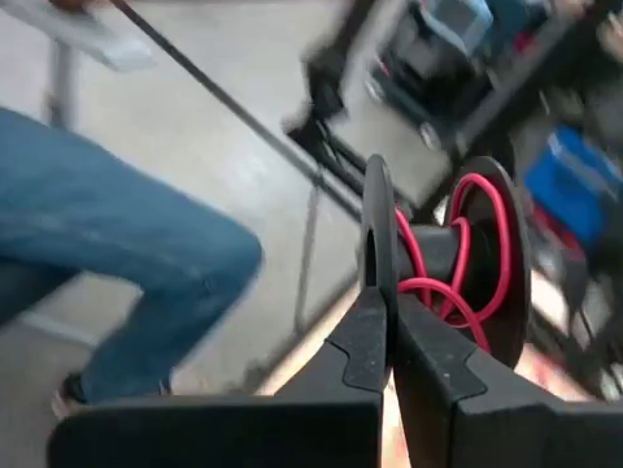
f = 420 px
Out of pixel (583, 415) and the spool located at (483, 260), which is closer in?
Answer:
Pixel (583, 415)
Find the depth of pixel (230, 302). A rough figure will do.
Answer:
74 centimeters
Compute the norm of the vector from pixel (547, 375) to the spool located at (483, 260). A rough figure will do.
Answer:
62 centimeters
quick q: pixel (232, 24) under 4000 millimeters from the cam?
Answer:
Yep
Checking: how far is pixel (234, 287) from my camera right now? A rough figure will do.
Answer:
72 centimeters
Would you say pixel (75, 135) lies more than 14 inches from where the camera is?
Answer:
Yep
